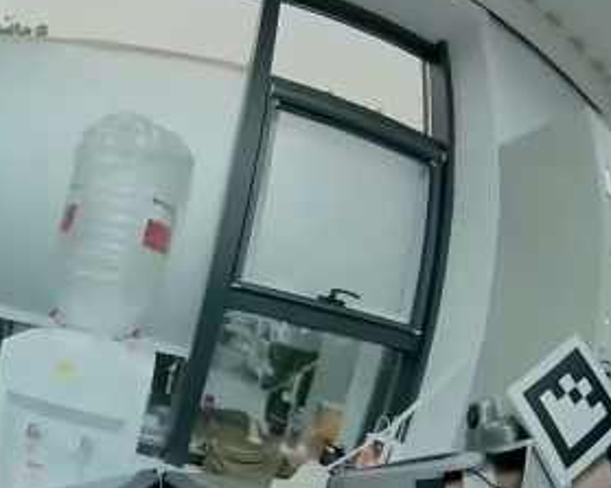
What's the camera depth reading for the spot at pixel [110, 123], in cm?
58.5
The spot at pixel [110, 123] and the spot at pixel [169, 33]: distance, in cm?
104.1
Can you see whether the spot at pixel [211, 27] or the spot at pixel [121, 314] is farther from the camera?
spot at pixel [211, 27]
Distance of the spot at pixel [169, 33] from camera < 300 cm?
yes
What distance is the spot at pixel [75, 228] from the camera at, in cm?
53.1
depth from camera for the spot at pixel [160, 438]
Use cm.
102.3
